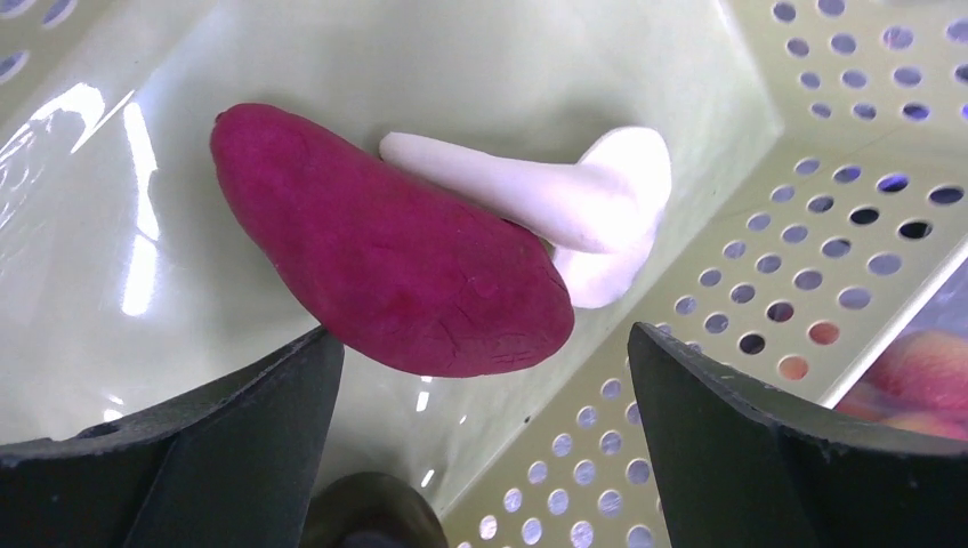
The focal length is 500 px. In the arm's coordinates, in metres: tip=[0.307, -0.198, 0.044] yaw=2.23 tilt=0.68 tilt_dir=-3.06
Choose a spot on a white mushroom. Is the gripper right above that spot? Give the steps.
White mushroom: pixel (571, 206)
Going straight down, the gripper lands at: (485, 336)
Error right in the image ≈ 0.023 m
Error up in the image ≈ 0.039 m
Image right, in the arm's axes = (cos(yaw), sin(yaw)) = (cos(2.23), sin(2.23)) = (-0.612, 0.790)
Image up, in the arm's axes = (-sin(yaw), cos(yaw)) = (-0.790, -0.612)
Move = error right × image right + error up × image up = 0.023 × (-0.612, 0.790) + 0.039 × (-0.790, -0.612) = (-0.045, -0.006) m
New position = tip + move = (0.307, -0.198) + (-0.045, -0.006) = (0.262, -0.204) m
Length of the move = √((-0.045)² + (-0.006)²) = 0.045 m
Lined up (within 0.02 m)? 0.045 ≥ 0.02, so no
